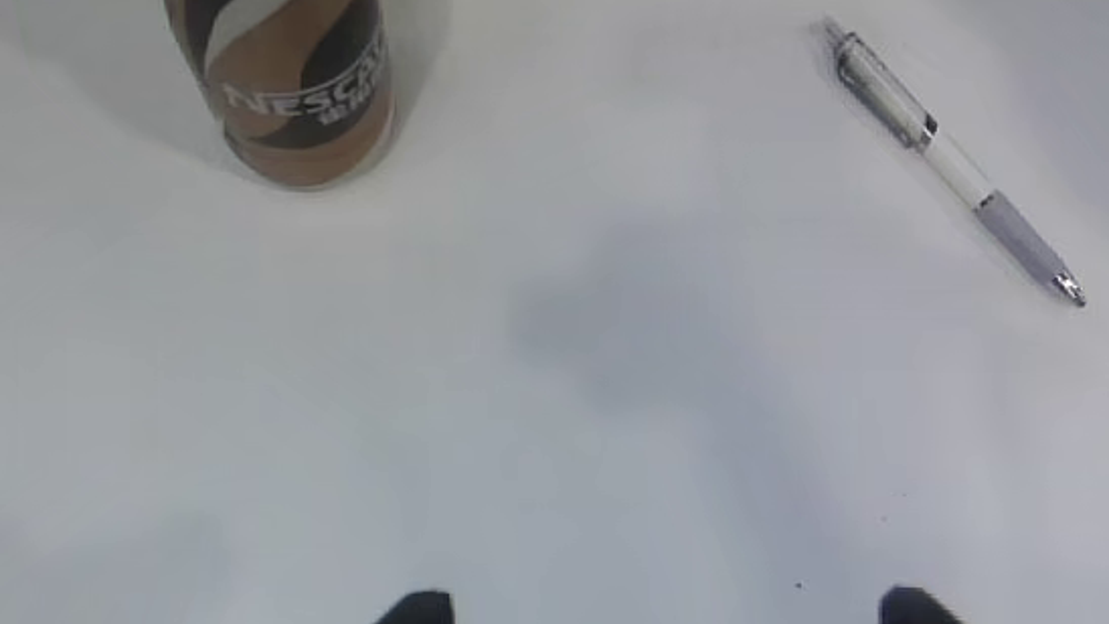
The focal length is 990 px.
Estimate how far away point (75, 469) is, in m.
0.310
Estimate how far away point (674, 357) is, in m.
0.354
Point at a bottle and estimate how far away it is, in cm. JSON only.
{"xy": [276, 25], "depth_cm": 25.8}
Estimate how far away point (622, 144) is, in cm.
36.9
